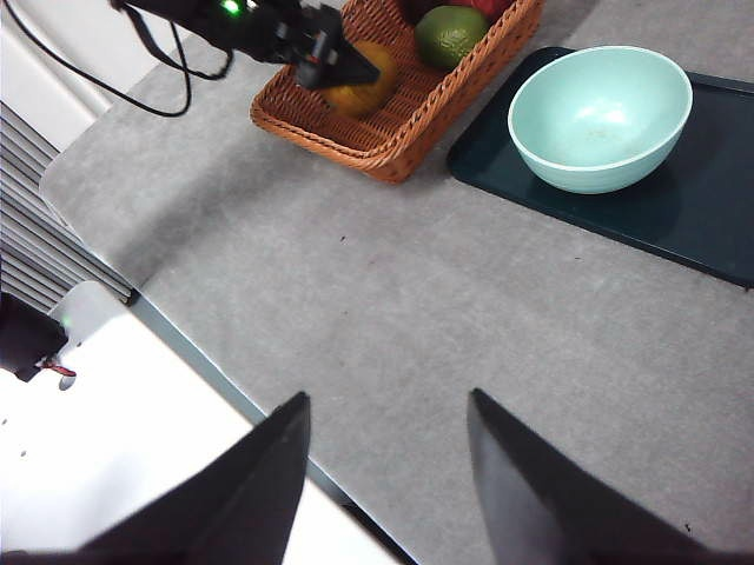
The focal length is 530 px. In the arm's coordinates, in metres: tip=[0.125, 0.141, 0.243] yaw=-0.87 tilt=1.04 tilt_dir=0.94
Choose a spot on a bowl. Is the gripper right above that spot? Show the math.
Bowl: pixel (595, 120)
Going straight down, the gripper lands at: (540, 558)
Error right in the picture ~ 0.096 m
Error up in the picture ~ 0.303 m
Picture right, in the arm's axes = (cos(yaw), sin(yaw)) = (cos(-0.87), sin(-0.87)) = (0.645, -0.764)
Picture up, in the arm's axes = (-sin(yaw), cos(yaw)) = (0.764, 0.645)
Move = error right * picture right + error up * picture up = 0.096 * (0.645, -0.764) + 0.303 * (0.764, 0.645) = (0.293, 0.122) m
Target = tip + move = (0.125, 0.141) + (0.293, 0.122) = (0.418, 0.263) m
Distance to move = sqrt(0.293**2 + 0.122**2) = 0.317 m
Lined up (within 0.02 m)? 0.317 >= 0.02, so no
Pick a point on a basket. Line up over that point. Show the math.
Basket: pixel (385, 144)
Going straight down, the gripper lands at: (540, 558)
Error right in the picture ~ -0.062 m
Error up in the picture ~ 0.284 m
Picture right, in the arm's axes = (cos(yaw), sin(yaw)) = (cos(-0.87), sin(-0.87)) = (0.645, -0.764)
Picture up, in the arm's axes = (-sin(yaw), cos(yaw)) = (0.764, 0.645)
Move = error right * picture right + error up * picture up = -0.062 * (0.645, -0.764) + 0.284 * (0.764, 0.645) = (0.177, 0.231) m
Target = tip + move = (0.125, 0.141) + (0.177, 0.231) = (0.302, 0.372) m
Distance to move = sqrt(0.177**2 + 0.231**2) = 0.291 m
Lined up already (within 0.02 m)? 0.291 >= 0.02, so no
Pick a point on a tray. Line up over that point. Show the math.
Tray: pixel (687, 214)
Going straight down, the gripper lands at: (540, 558)
Error right in the picture ~ 0.133 m
Error up in the picture ~ 0.204 m
Picture right, in the arm's axes = (cos(yaw), sin(yaw)) = (cos(-0.87), sin(-0.87)) = (0.645, -0.764)
Picture up, in the arm's axes = (-sin(yaw), cos(yaw)) = (0.764, 0.645)
Move = error right * picture right + error up * picture up = 0.133 * (0.645, -0.764) + 0.204 * (0.764, 0.645) = (0.242, 0.030) m
Target = tip + move = (0.125, 0.141) + (0.242, 0.030) = (0.367, 0.171) m
Distance to move = sqrt(0.242**2 + 0.030**2) = 0.244 m
Lined up already (within 0.02 m)? 0.244 >= 0.02, so no
